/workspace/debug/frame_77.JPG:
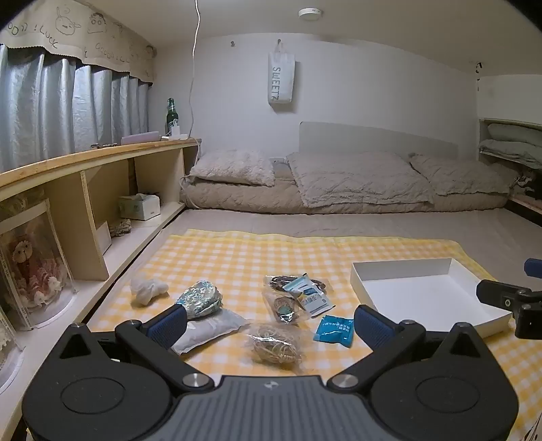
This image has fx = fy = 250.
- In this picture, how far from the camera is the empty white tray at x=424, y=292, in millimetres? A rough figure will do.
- 517 millimetres
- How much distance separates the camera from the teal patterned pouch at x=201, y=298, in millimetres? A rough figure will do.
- 422 millimetres
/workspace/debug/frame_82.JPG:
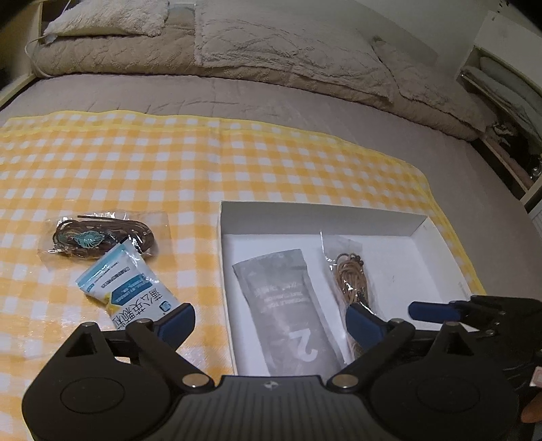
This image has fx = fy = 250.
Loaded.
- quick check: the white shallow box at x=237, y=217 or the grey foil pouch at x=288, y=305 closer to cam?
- The grey foil pouch
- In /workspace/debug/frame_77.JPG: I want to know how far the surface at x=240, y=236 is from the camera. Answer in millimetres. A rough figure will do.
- 807 millimetres
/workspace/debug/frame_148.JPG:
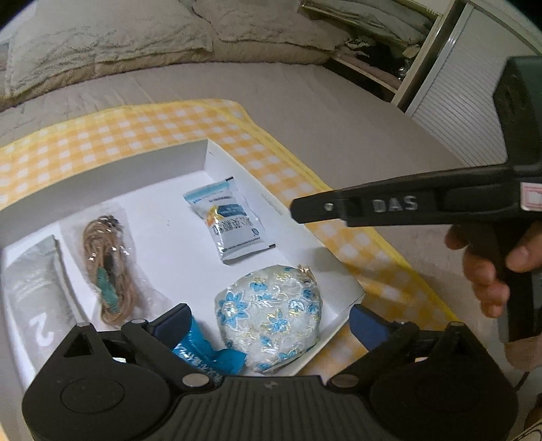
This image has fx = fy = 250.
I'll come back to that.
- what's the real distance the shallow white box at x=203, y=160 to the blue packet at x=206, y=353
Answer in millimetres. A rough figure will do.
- 253 millimetres
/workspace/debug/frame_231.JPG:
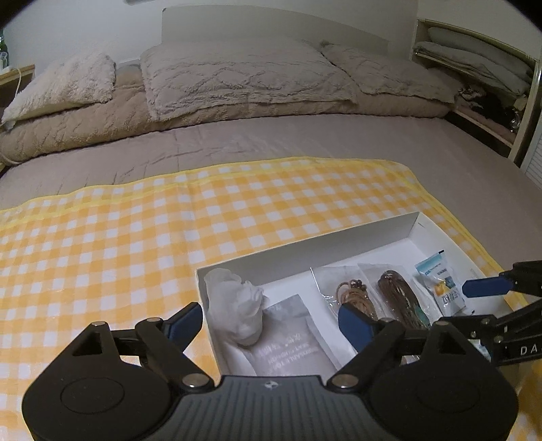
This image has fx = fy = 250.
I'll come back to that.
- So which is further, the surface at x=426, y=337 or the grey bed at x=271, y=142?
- The grey bed at x=271, y=142
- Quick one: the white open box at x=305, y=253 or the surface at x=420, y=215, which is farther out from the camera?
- The surface at x=420, y=215
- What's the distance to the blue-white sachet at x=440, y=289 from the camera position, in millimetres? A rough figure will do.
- 254 millimetres
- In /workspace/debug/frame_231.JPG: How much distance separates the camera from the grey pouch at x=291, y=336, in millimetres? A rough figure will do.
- 214 millimetres
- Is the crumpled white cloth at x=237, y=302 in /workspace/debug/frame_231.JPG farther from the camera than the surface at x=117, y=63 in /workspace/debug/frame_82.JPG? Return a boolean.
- False
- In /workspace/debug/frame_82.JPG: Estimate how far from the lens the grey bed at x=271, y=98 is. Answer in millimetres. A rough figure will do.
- 551 millimetres
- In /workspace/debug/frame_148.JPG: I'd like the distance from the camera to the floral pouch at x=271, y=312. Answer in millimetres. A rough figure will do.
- 195 millimetres
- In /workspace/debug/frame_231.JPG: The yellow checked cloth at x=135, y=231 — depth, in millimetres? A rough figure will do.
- 319 millimetres
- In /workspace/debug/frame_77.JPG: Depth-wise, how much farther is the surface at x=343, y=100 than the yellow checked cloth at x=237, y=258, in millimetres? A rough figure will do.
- 558 millimetres
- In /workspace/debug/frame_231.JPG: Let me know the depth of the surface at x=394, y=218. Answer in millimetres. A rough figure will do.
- 305 millimetres
